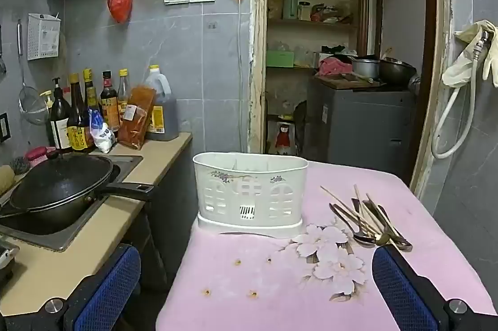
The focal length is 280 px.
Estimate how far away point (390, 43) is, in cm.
153.7
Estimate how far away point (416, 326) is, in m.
0.064
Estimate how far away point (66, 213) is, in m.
0.479
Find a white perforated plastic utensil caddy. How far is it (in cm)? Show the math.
Position in the image: (246, 192)
Edge pixels: (197, 191), (302, 198)
Size in the image = √((302 - 197)² + (198 - 191)²) = 105 px
Physical size ≈ 17.5 cm
Depth = focal length · physical size / size in the image = 280 · 17.5 / 105 = 46.7 cm
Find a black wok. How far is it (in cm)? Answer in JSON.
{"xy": [59, 187], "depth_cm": 51.5}
